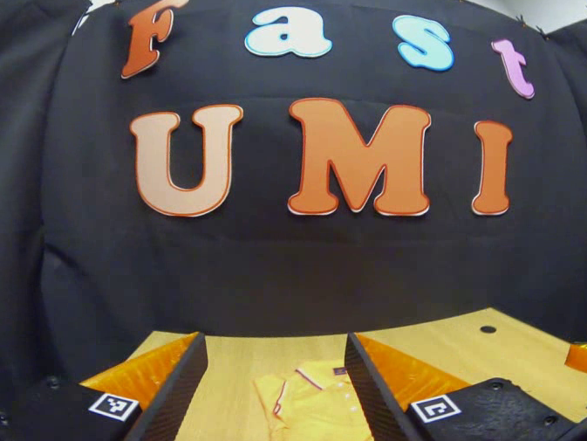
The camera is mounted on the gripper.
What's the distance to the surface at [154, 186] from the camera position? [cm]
I'd say 65.1 cm.
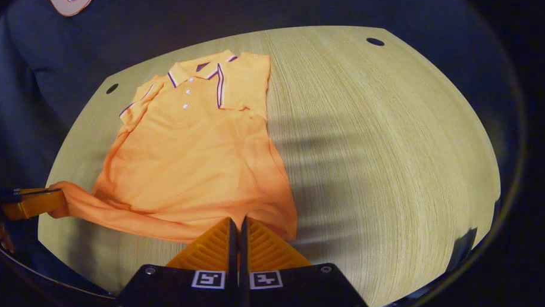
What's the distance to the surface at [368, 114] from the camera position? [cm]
I'd say 24.9 cm.
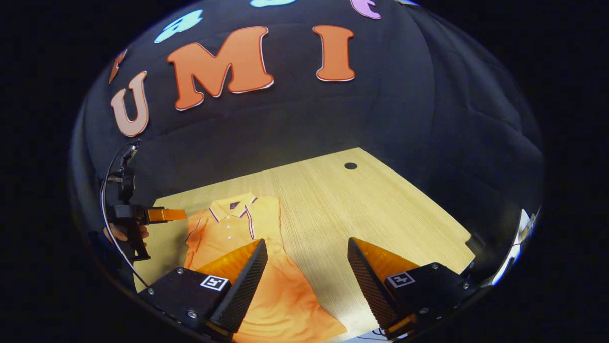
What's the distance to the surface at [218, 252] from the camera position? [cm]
I'd say 30.6 cm.
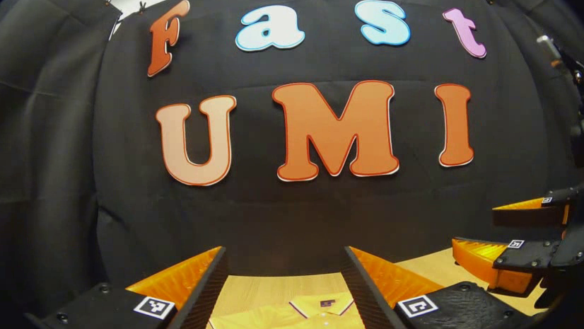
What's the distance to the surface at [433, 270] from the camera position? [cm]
I'd say 55.3 cm.
